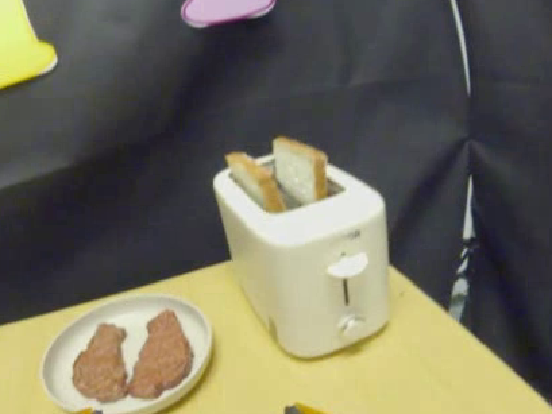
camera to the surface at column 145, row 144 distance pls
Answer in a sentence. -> The depth of the surface at column 145, row 144 is 65.0 cm.
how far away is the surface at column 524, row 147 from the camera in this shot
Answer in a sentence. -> Seen from the camera, the surface at column 524, row 147 lies at a depth of 75.7 cm.
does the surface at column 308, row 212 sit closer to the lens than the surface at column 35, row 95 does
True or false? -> true
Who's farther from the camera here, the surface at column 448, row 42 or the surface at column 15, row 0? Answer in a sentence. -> Between the surface at column 448, row 42 and the surface at column 15, row 0, the greater distance from the camera belongs to the surface at column 448, row 42.
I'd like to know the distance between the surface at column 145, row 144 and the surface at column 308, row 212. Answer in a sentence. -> The estimated distance from the surface at column 308, row 212 to the surface at column 145, row 144 is 38.0 cm.
